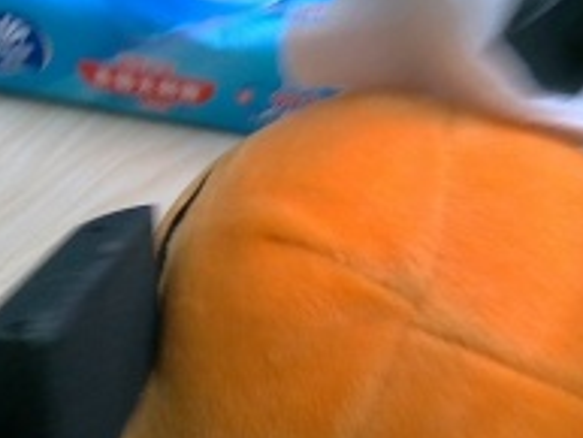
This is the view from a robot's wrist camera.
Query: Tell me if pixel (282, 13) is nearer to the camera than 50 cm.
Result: yes
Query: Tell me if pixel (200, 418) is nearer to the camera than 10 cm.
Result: yes
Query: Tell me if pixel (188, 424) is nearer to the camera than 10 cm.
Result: yes
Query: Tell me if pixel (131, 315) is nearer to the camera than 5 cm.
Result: no
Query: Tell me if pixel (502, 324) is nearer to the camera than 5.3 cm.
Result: no
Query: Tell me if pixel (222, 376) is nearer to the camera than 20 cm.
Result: yes
